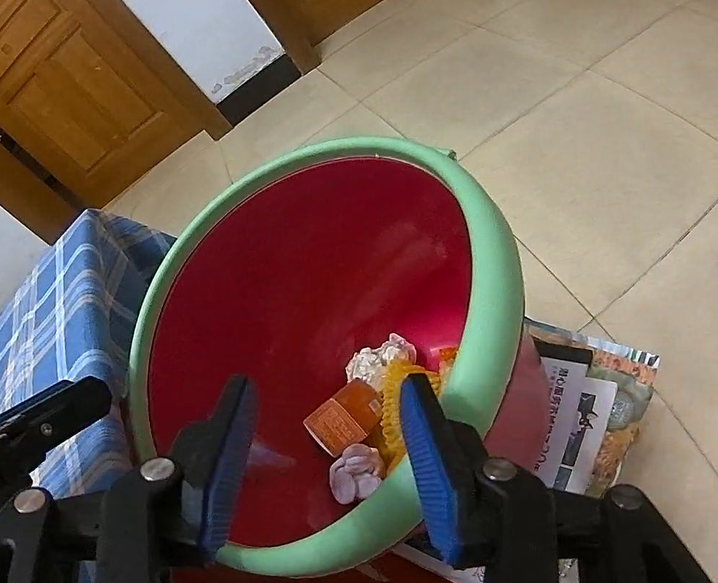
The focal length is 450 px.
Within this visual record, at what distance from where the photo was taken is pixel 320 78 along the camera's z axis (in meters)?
1.55

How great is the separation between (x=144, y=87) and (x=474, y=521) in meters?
2.01

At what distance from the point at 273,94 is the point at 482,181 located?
1.10 m

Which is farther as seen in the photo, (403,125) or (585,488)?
(403,125)

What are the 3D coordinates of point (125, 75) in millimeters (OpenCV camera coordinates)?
(-976, -911, 1539)

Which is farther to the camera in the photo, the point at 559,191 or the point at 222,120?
the point at 222,120

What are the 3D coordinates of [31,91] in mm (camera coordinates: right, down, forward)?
(-1428, -875, 1426)

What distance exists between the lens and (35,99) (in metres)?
1.46

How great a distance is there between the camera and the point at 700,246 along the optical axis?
60.9 centimetres

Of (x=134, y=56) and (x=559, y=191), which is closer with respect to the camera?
(x=559, y=191)

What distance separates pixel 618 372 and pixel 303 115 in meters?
1.36

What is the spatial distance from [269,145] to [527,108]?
0.87 meters

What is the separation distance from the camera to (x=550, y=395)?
35.7 centimetres

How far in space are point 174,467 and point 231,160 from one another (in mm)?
1584

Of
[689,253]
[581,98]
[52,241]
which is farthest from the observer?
[52,241]

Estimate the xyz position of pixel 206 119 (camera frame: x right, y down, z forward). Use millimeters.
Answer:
(-599, -685, 1610)

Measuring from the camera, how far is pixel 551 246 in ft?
2.51

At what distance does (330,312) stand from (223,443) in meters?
0.30

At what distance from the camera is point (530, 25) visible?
1.16 m

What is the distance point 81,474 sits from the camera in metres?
0.18

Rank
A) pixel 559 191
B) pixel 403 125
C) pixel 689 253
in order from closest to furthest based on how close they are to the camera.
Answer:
pixel 689 253 → pixel 559 191 → pixel 403 125

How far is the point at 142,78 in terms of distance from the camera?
5.135ft

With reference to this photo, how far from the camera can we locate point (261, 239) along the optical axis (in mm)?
318
